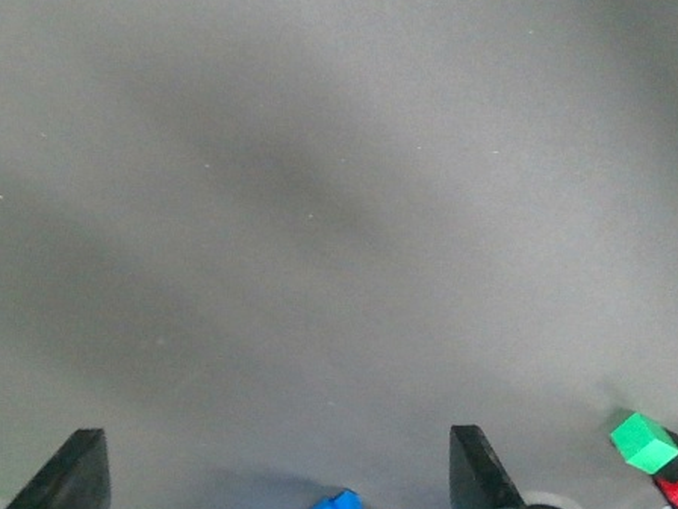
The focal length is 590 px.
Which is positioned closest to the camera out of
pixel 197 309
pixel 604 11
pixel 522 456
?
pixel 604 11

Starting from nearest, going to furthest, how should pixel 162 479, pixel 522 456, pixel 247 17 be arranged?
1. pixel 247 17
2. pixel 162 479
3. pixel 522 456

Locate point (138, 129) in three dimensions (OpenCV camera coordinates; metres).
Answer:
(-0.130, -0.081, 0.374)

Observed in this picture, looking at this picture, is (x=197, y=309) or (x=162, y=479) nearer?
(x=197, y=309)

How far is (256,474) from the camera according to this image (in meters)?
0.553

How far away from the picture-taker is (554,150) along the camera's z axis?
0.415 m

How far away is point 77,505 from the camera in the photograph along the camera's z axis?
0.431ft

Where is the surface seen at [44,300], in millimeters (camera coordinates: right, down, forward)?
(-221, 35, 432)

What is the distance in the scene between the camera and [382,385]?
51.2 cm

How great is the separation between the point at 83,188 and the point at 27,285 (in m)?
0.094

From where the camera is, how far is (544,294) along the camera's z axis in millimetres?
480

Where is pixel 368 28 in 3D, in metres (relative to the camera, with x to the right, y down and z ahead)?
(0.018, -0.139, 0.358)

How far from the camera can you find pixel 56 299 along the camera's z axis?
43.2cm

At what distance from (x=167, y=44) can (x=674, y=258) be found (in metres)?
0.414

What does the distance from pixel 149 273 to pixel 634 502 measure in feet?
1.836

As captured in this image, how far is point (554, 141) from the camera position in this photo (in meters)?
0.412

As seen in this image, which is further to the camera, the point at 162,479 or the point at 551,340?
the point at 162,479

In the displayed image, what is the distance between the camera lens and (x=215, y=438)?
523 mm

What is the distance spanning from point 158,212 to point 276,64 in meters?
0.132

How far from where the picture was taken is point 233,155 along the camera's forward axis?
391 millimetres

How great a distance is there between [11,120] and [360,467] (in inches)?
16.48

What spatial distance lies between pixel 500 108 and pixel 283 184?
0.155 m

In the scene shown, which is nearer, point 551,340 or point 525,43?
point 525,43
